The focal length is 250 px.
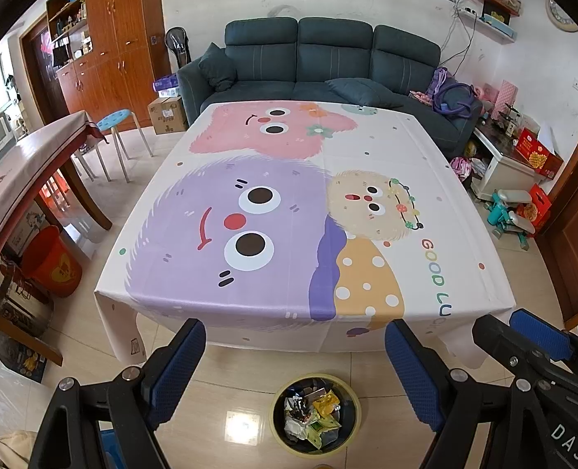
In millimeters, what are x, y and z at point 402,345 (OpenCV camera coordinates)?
(46, 45, 89)

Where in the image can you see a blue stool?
[113, 122]

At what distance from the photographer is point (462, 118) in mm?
1292

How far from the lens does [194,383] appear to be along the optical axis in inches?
29.88

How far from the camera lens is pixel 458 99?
1.279 m

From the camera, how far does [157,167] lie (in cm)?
163.3

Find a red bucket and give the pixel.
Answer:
(52,260)

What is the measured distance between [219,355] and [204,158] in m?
0.698

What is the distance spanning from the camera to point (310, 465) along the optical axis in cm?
57.8

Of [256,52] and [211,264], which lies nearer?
[211,264]

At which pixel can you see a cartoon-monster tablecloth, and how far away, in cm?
[293, 206], 39.2 cm

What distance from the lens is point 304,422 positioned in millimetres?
589

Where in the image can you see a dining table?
(12, 174)

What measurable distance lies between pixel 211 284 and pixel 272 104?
1.951ft

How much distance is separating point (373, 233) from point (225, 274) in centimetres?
21.6

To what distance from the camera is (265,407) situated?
719mm

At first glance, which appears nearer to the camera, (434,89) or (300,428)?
(300,428)

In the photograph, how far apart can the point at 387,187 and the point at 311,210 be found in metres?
0.156

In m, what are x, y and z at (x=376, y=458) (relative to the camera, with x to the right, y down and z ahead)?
(0.302, 0.763, 0.577)

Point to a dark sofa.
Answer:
(314,66)

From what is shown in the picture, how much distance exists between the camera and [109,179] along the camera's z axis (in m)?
1.565

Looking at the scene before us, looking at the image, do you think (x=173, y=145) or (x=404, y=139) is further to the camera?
(x=173, y=145)

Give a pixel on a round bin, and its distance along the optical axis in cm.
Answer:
(314,414), 60.0 cm
